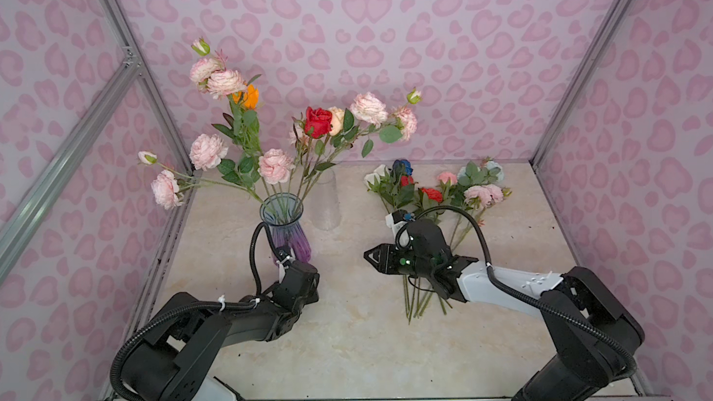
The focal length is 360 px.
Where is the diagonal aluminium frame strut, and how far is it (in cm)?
(125, 77), 88.5 cm
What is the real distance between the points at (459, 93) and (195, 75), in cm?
72.5
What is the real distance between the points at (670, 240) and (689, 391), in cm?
30.3
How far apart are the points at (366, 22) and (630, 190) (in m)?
0.774
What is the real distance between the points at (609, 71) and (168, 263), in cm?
128.4
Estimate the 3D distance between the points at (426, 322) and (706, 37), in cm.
81.1
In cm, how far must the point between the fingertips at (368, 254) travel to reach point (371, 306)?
13.6
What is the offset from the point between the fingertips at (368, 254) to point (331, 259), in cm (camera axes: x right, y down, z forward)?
-9.4, 3.0, 10.7
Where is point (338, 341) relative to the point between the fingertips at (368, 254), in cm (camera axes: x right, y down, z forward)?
-7.4, 20.0, -3.6
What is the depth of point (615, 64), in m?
0.920
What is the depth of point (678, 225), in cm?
76.3
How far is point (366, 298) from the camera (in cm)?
93.0
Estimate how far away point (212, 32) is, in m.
0.927
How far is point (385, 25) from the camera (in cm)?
92.3
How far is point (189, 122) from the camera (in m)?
1.136
